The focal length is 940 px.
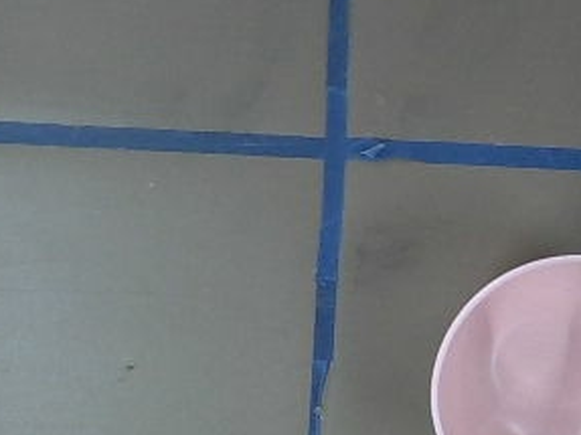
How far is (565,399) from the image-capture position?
0.44 meters

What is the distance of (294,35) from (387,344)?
14.9 cm

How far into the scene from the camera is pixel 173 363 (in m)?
0.45

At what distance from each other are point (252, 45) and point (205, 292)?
115 mm

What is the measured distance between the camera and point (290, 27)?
0.43 m

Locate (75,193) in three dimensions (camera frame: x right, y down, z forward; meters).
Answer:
(-0.098, -0.010, 0.446)

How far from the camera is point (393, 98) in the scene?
1.420 feet

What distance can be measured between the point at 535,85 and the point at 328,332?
0.15m

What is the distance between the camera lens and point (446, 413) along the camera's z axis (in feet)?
1.31

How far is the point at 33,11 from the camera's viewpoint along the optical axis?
439 millimetres

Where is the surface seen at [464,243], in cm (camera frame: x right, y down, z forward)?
(8.2, 1.2, 43.8)

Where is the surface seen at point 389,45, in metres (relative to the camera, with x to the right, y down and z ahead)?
(0.045, -0.077, 0.431)

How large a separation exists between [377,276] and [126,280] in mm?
118

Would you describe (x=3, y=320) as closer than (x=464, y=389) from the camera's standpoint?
No

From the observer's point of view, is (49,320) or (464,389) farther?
(49,320)

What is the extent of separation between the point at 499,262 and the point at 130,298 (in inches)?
6.87

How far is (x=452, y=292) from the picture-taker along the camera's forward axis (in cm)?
44.1

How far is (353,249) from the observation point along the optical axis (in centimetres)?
44.1

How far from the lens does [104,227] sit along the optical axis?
17.58 inches

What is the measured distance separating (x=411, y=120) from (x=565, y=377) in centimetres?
14.3
